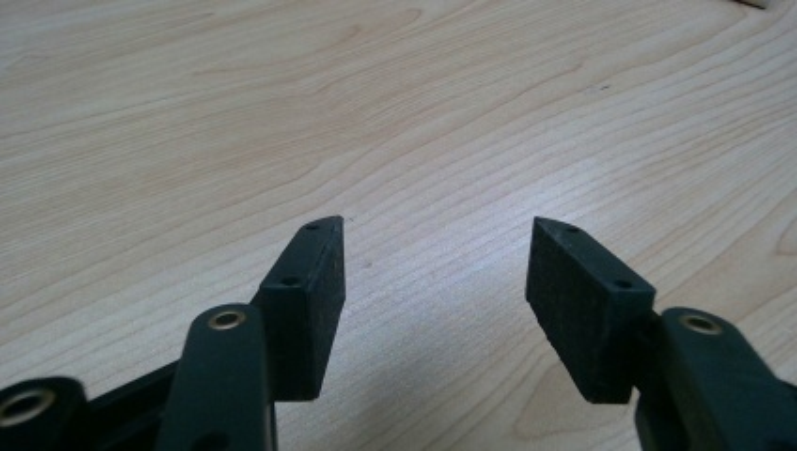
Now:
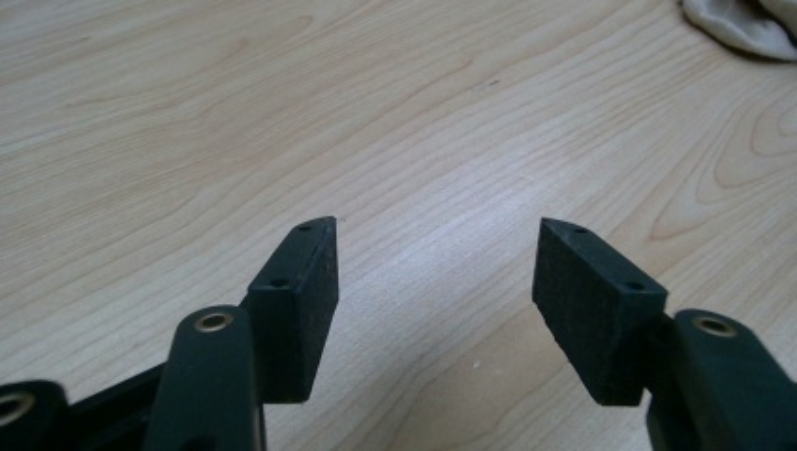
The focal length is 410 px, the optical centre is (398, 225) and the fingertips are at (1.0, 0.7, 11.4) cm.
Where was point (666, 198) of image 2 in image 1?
[791, 214]
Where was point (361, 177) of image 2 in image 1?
[478, 164]
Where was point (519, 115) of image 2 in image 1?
[632, 120]
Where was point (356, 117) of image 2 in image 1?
[470, 107]
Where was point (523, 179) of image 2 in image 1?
[639, 182]
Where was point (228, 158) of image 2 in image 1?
[347, 134]
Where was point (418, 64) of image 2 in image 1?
[528, 63]
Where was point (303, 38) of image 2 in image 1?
[413, 29]
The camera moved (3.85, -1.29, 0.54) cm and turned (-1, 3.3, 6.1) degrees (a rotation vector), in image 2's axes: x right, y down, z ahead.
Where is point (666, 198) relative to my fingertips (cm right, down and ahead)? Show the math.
Same point in image 1: (791, 214)
Lens distortion: small
Without the rotation = (791, 214) rotated by (1, -3.3, -6.1) degrees = (745, 169)
Shift in x = 745 - 666 = 79 px
Pixels from centre = 745 - 398 = 347 px
Depth = (focal length * move right - pixels from centre * move ahead) / shift = (410 * 3.85 - 347 * 0.54) / 79 = (1578.5 - 187.38) / 79 = 1391.12 / 79 = 17.6 cm
Right of the camera = (x - centre x) * depth / focal length = (666 - 398) * 17.6 / 410 = 11.5 cm
Down from the camera = (y - centre y) * depth / focal length = (198 - 225) * 17.6 / 410 = -1.2 cm
From the fingertips = (right, down, depth) - fingertips = (11.5, -1.2, 17.6) - (1.0, 0.7, 11.4) = (10.5, -1.9, 6.2) cm
Would closing now pinch that exact spot? no
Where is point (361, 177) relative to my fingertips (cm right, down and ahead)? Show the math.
Same point in image 1: (478, 164)
Lens distortion: small
Without the rotation = (478, 164) rotated by (1, -3.3, -6.1) degrees = (447, 150)
Shift in x = 447 - 361 = 86 px
Pixels from centre = 447 - 398 = 49 px
Depth = (focal length * move right - pixels from centre * move ahead) / shift = (410 * 3.85 - 49 * 0.54) / 86 = (1578.5 - 26.46) / 86 = 1552.04 / 86 = 18.0 cm
Right of the camera = (x - centre x) * depth / focal length = (361 - 398) * 18.0 / 410 = -1.6 cm
Down from the camera = (y - centre y) * depth / focal length = (177 - 225) * 18.0 / 410 = -2.1 cm
From the fingertips = (right, down, depth) - fingertips = (-1.6, -2.1, 18.0) - (1.0, 0.7, 11.4) = (-2.6, -2.8, 6.6) cm
Would closing now pinch that exact spot? no
